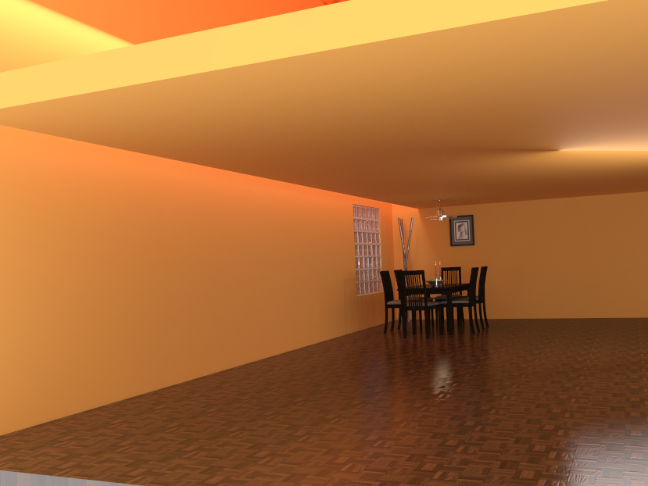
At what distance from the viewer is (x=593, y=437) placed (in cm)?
339

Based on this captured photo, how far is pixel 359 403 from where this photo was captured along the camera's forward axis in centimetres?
448

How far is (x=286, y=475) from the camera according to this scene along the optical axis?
300 centimetres

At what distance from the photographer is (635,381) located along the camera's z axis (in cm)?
480

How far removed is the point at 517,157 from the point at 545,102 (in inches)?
79.0

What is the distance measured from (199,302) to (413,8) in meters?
3.96

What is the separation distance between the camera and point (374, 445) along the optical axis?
3421 millimetres

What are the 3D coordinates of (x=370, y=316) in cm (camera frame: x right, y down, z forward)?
(66, 105, 977)

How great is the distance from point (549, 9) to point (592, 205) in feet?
26.2

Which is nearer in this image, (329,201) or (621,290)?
(329,201)

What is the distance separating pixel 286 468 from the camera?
310 centimetres

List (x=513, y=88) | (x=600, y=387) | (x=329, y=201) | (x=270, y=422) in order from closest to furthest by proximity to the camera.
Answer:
1. (x=513, y=88)
2. (x=270, y=422)
3. (x=600, y=387)
4. (x=329, y=201)

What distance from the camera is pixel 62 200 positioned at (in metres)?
4.58

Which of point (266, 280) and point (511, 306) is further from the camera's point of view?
point (511, 306)

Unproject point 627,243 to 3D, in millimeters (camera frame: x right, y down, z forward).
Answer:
(4173, 6, 9507)

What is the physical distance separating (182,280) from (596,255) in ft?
20.8

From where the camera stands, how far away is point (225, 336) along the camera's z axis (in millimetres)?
6282

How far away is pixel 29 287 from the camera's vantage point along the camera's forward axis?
14.0 feet

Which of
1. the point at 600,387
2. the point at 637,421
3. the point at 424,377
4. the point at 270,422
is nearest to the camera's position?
the point at 637,421

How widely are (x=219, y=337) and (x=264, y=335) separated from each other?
836mm

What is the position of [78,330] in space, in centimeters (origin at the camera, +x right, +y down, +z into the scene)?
(-164, 59, 463)

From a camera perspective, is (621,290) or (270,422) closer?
(270,422)

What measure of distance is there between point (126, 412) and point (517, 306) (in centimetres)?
694
